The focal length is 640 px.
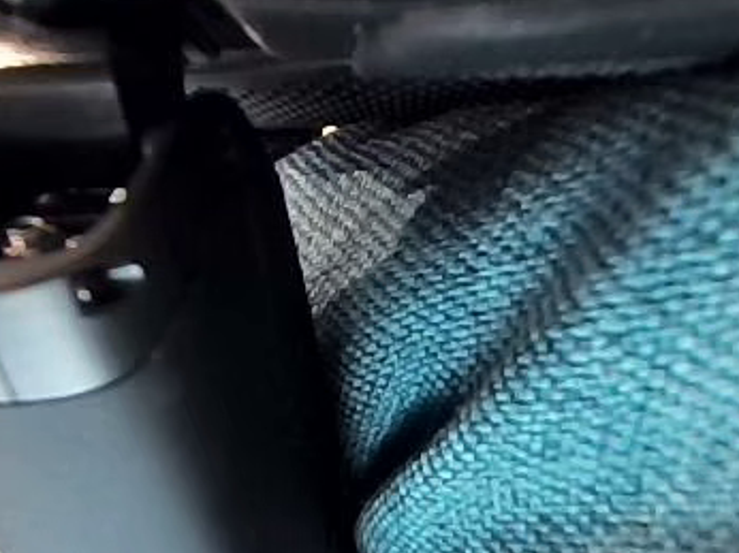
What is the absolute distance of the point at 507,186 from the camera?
0.228 ft

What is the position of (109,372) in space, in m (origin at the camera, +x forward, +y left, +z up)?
(0.056, 0.022, -0.008)

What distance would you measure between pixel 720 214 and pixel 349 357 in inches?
1.69

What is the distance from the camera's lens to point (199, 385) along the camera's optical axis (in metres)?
0.061

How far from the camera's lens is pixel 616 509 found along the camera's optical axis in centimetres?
6.0

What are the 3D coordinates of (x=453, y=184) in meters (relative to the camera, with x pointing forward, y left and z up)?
(0.073, -0.010, 0.010)

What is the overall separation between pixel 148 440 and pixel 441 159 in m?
0.043

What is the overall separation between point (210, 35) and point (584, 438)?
0.179 ft

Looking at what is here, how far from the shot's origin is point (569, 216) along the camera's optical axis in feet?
0.213

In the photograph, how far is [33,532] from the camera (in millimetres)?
67

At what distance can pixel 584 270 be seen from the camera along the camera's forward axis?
0.063 m

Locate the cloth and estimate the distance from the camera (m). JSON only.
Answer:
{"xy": [690, 485], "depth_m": 0.056}

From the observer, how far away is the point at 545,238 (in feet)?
0.218

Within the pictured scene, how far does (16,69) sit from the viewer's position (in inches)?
2.32

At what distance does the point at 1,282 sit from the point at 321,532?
4.5cm
